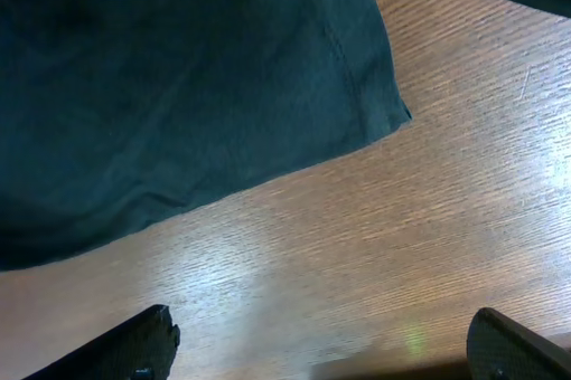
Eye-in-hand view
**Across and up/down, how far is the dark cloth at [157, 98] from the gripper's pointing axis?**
left: 8.8 centimetres / up: 3.7 centimetres

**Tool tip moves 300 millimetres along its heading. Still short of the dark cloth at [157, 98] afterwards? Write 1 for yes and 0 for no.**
0

